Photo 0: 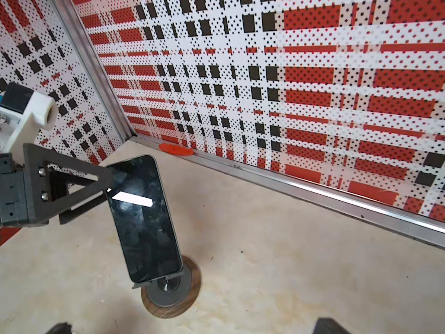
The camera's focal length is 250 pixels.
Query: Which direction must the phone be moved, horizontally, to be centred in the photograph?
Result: right
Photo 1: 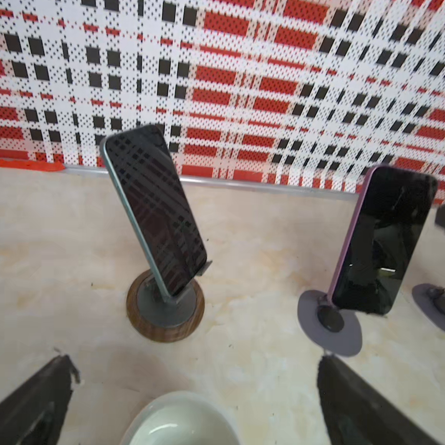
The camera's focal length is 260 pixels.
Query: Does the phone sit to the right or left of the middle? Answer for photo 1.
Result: right
